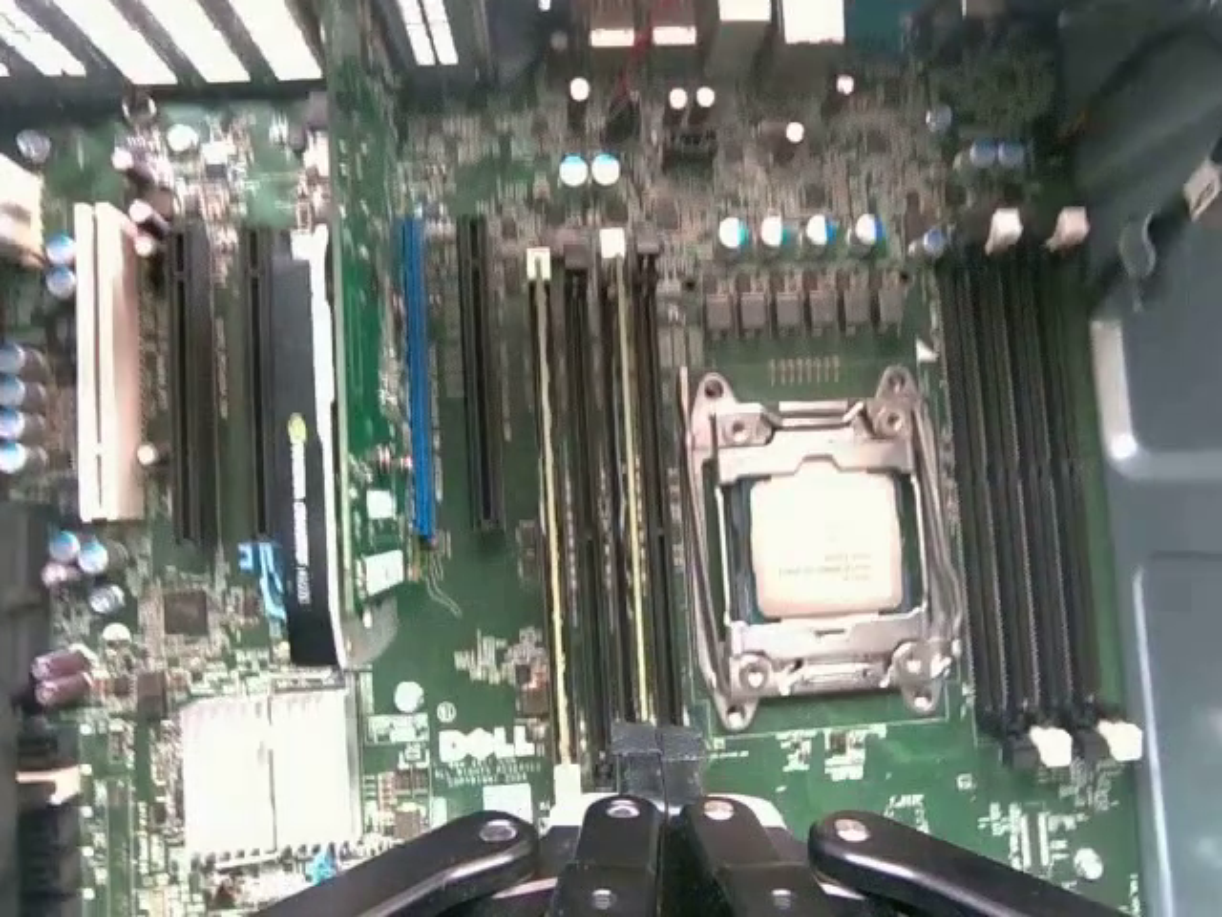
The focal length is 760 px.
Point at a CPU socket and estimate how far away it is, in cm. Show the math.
Pixel: (825, 583)
Edges: (811, 402), (833, 692)
Apparent size = √((833 − 811)² + (692 − 402)²) = 291 px
Real size ≈ 8.4 cm
Distance from the camera = focal length × real size / apparent size = 760 × 8.4 / 291 = 21.9 cm
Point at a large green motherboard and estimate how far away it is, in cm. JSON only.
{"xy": [520, 507], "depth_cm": 22.0}
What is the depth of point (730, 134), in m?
0.23
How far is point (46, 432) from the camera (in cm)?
21.0
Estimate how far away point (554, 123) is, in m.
0.23
